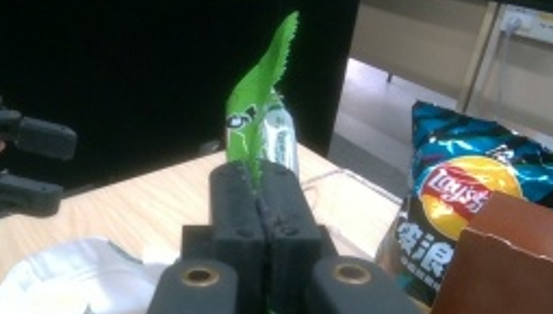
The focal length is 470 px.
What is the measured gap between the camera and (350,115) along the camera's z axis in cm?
237.9

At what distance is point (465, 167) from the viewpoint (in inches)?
12.84

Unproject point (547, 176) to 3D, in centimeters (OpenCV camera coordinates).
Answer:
(15.8, 1.2, 30.4)

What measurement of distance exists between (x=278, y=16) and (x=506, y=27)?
2.276 ft

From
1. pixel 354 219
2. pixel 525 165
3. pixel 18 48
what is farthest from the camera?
pixel 18 48

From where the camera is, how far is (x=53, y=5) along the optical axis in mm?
1118

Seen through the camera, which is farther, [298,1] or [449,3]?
[449,3]

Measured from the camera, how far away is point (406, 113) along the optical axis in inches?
96.01

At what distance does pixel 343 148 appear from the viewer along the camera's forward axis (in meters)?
2.082

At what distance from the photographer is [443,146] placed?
0.344 metres

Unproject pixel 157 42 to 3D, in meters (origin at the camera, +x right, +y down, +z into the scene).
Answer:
(-0.350, -0.336, 1.351)

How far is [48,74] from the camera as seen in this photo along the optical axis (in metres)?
1.181

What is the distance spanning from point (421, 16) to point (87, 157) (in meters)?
1.249

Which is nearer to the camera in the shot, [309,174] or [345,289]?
[345,289]

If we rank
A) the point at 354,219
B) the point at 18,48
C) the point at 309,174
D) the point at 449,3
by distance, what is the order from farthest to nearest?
the point at 449,3 → the point at 18,48 → the point at 309,174 → the point at 354,219

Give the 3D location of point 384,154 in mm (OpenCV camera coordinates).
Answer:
(442, -8, 2065)

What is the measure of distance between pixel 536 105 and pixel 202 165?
51.23 inches

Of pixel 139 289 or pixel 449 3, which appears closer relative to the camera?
pixel 139 289

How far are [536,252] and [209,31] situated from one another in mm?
1337

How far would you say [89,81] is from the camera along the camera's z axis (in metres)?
1.265

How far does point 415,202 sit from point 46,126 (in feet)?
0.864

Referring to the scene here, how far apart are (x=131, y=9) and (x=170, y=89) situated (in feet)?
0.915

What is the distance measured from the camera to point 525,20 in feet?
4.984
